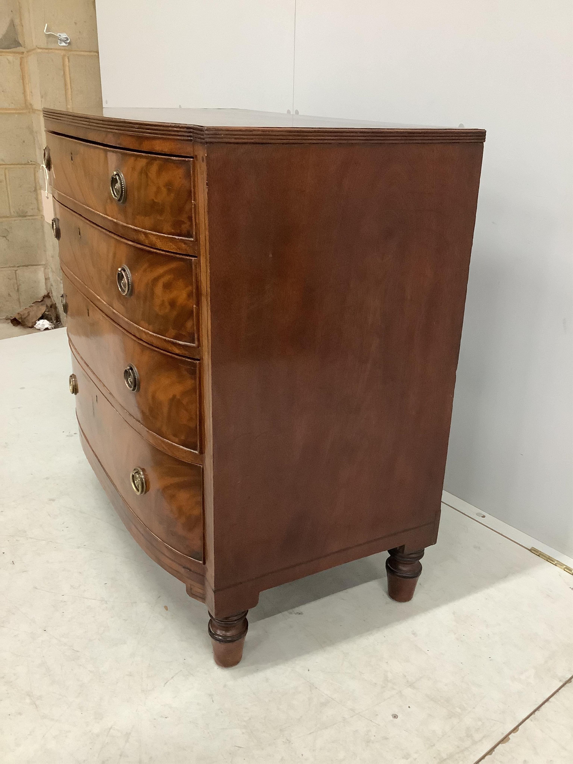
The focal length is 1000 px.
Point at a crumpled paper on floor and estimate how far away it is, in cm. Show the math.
Position in the image: (37, 313)
Edge pixels: (10, 322), (56, 307)
Apparent size = √((56 − 10)² + (322 − 307)²) = 48 px
Real size ≈ 19.4 cm
Distance from the camera = focal length × real size ÷ apparent size = 1000 × 19.4 ÷ 48 = 404.2 cm
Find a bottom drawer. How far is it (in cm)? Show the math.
Position in the image: (154, 474)
Edge pixels: (72, 357), (202, 558)
Apparent size = √((202 − 72)² + (558 − 357)²) = 239 px
Real size ≈ 44.4 cm
Distance from the camera = focal length × real size ÷ apparent size = 1000 × 44.4 ÷ 239 = 185.8 cm
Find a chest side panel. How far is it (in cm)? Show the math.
Position in the image: (332, 341)
Edge pixels: (299, 561), (360, 146)
Apparent size = √((360 − 299)² + (561 − 146)²) = 419 px
Real size ≈ 71.9 cm
Distance from the camera = focal length × real size ÷ apparent size = 1000 × 71.9 ÷ 419 = 171.6 cm
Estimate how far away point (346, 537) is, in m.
1.871
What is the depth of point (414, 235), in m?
1.716
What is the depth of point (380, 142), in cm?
162.3
